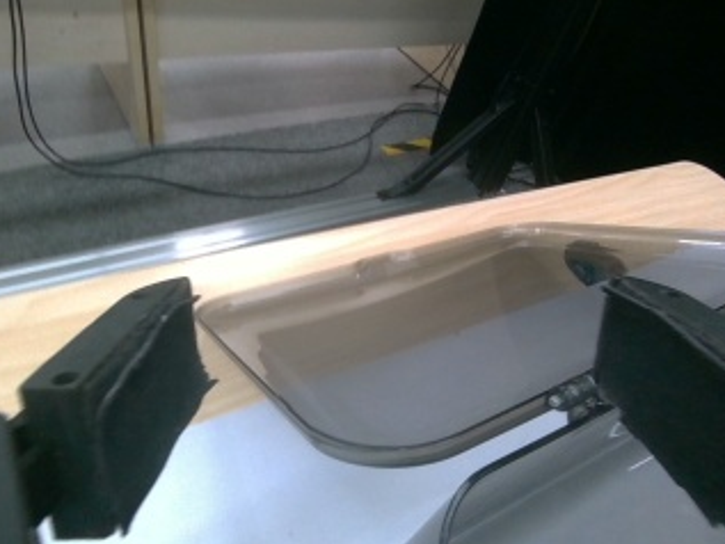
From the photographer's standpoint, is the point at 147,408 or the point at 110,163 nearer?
the point at 147,408

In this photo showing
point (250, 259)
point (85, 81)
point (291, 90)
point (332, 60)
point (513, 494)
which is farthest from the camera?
point (332, 60)

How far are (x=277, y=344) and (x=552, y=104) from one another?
1.261 m

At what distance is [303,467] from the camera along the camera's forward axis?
0.184m

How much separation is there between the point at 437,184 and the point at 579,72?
1.487 feet

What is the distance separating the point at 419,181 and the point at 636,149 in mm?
527

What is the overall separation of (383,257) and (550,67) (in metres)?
1.097

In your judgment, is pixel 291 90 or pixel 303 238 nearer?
pixel 303 238

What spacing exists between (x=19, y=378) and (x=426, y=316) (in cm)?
19.0

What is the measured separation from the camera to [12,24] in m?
0.939

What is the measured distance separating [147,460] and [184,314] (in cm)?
2.5

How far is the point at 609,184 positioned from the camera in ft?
1.409

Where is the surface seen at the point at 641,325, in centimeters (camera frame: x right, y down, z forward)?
(4.7, 0.9, 8.5)

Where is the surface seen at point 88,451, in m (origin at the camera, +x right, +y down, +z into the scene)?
(-0.037, 0.024, 0.065)

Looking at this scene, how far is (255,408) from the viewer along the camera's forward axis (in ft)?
0.641

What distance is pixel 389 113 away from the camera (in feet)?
5.618

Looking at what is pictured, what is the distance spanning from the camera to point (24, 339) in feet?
0.703

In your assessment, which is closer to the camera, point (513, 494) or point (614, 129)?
point (513, 494)

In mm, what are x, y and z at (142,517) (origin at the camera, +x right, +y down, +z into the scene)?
(-72, 81, 160)

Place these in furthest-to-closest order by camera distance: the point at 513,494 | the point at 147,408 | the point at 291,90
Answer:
the point at 291,90 → the point at 513,494 → the point at 147,408

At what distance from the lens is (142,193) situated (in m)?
1.206

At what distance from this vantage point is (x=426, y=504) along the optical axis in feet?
0.615

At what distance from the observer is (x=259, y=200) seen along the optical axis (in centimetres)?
128.9
